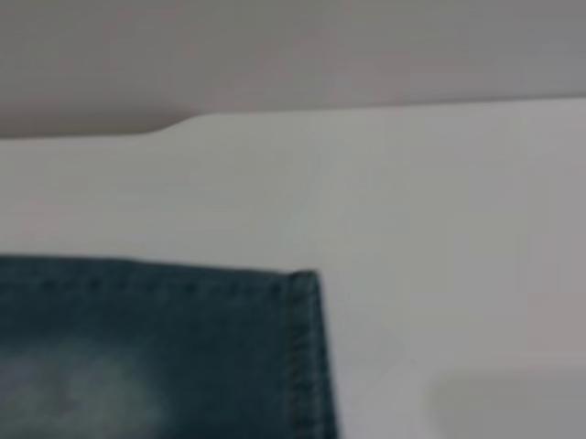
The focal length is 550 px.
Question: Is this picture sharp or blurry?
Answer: The picture is rather blurry, with soft edges throughout.

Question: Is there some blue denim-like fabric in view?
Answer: Yes, there is a piece of dark blue denim-like fabric in view.

Question: What depth would a depth sensor at the camera report for the spot at pixel (5, 347) in cm?
Answer: 32.4

Question: Find the depth of the spot at pixel (105, 251). Answer in cm.
Answer: 37.8

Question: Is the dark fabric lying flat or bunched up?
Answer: Lying flat

Question: Where along the depth axis is the spot at pixel (302, 347), counting from the camera in cm?
Answer: 32.2

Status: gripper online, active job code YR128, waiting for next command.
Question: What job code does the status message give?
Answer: The active job code is YR128.

